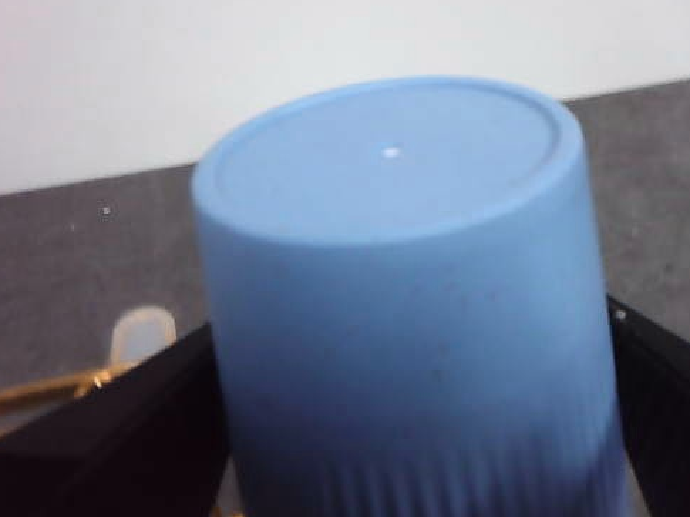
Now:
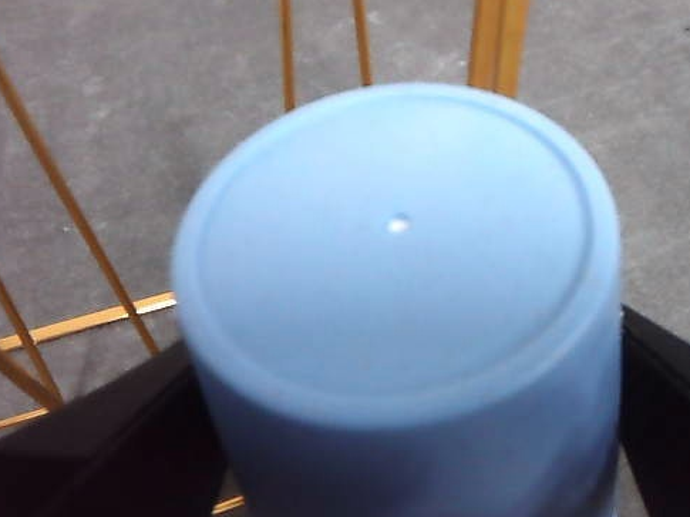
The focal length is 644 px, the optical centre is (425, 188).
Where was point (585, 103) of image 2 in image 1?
hidden
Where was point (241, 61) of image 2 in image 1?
hidden
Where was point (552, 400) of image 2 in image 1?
moved
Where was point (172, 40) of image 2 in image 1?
hidden
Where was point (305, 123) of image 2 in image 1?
moved
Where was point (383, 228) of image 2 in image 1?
moved
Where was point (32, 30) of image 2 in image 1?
[121, 256]
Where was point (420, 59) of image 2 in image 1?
hidden
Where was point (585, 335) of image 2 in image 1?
moved
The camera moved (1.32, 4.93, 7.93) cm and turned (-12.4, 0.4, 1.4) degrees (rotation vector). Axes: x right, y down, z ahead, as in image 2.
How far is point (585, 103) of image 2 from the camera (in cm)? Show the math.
Match in image 1: hidden, so can't triangulate
Estimated depth: about 34.7 cm
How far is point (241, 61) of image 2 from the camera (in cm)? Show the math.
Match in image 1: hidden, so can't triangulate
Estimated depth: about 37.4 cm
